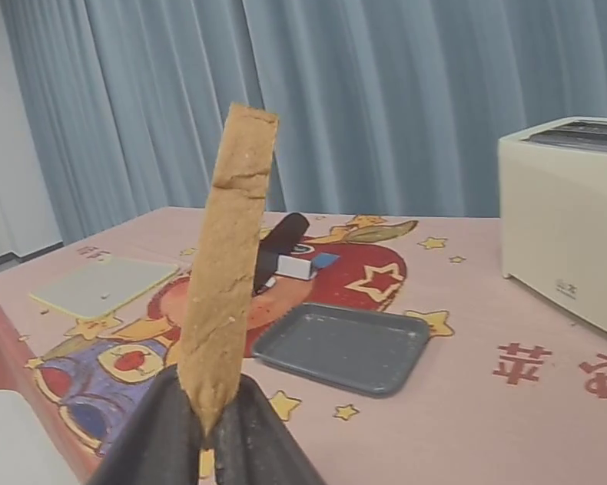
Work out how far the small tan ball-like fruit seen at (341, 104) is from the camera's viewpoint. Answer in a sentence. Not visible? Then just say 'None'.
None
